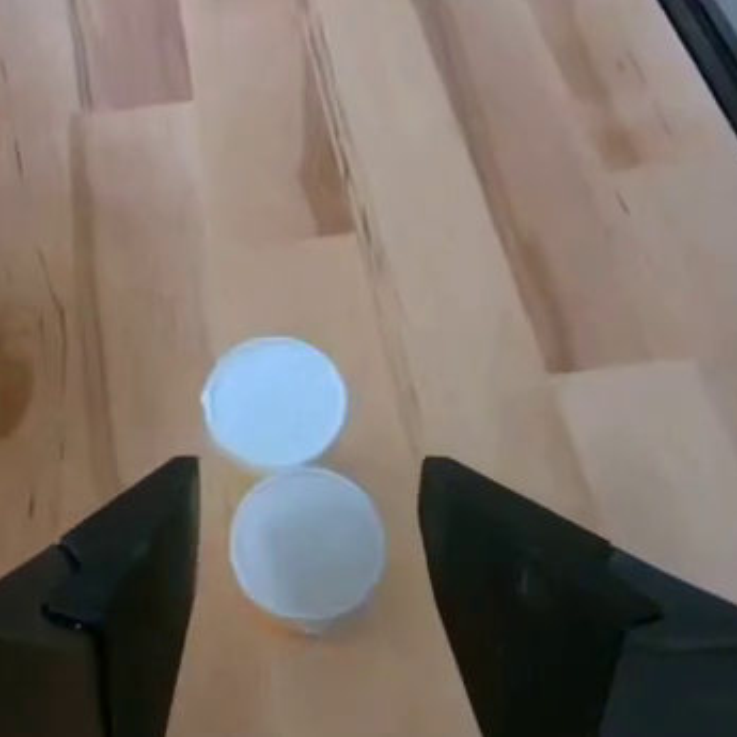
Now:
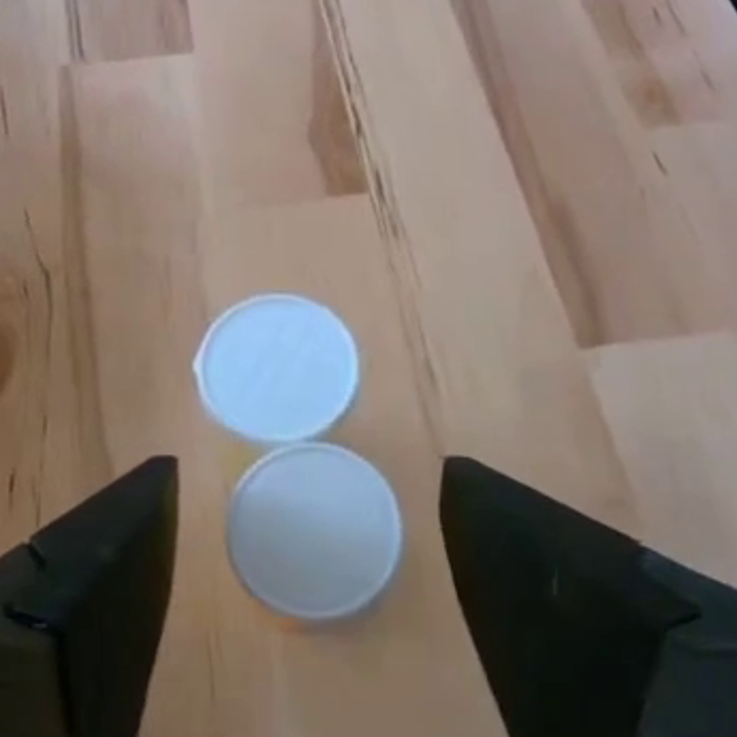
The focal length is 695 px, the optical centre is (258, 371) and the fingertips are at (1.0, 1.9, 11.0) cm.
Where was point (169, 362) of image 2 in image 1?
[177, 392]
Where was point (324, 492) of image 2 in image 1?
[316, 511]
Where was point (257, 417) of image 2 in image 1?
[257, 446]
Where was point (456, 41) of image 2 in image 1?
[436, 90]
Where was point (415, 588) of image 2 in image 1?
[397, 595]
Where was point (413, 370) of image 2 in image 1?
[397, 397]
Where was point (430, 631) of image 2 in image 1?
[410, 634]
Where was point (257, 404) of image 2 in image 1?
[258, 435]
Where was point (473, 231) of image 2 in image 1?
[452, 268]
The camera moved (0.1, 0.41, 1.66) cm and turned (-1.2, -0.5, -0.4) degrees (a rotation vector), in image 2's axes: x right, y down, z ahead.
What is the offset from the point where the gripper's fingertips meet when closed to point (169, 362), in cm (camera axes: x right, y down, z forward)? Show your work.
In image 1: (177, 392)
Lens distortion: small, but the parallax is too slight for a reliable depth
Depth ≈ 18.2 cm
Right of the camera = (x - centre x) · depth / focal length = (169 - 258) · 18.2 / 695 = -2.3 cm
Down from the camera = (y - centre y) · depth / focal length = (362 - 371) · 18.2 / 695 = -0.2 cm
Offset = (right, down, depth) - fingertips = (-2.3, -0.2, 18.2) - (1.0, 1.9, 11.0) = (-3.3, -2.1, 7.2) cm
Is that point where the fingertips would close? no
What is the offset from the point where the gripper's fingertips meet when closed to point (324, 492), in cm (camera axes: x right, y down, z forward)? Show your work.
In image 1: (316, 511)
Lens distortion: small
With the camera's turn undone = (316, 511) rotated by (1.2, 0.5, 0.4) degrees = (321, 496)
Shift in y = 496 - 492 = 4 px, too small to triangulate
Depth ≈ 10.4 cm
Right of the camera = (x - centre x) · depth / focal length = (324 - 258) · 10.4 / 695 = 1.0 cm
Down from the camera = (y - centre y) · depth / focal length = (492 - 371) · 10.4 / 695 = 1.8 cm
Offset = (right, down, depth) - fingertips = (1.0, 1.8, 10.4) - (1.0, 1.9, 11.0) = (0.0, -0.1, -0.6) cm
Is that point where the fingertips would close? yes
